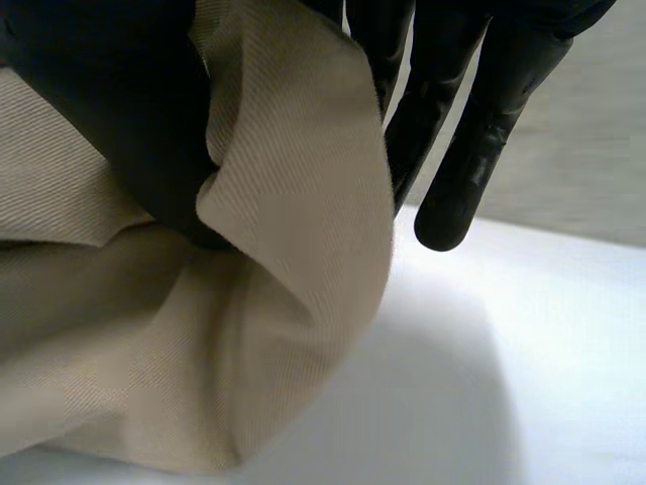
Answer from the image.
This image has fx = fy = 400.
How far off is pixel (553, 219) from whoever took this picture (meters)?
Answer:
The depth of pixel (553, 219) is 0.463 m.
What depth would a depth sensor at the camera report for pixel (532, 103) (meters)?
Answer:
From where the picture was taken, pixel (532, 103) is about 0.437 m away.
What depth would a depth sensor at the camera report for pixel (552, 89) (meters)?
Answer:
Pixel (552, 89) has a depth from the camera of 0.427 m.
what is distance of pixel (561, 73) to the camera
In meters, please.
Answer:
Pixel (561, 73) has a depth from the camera of 0.421 m.
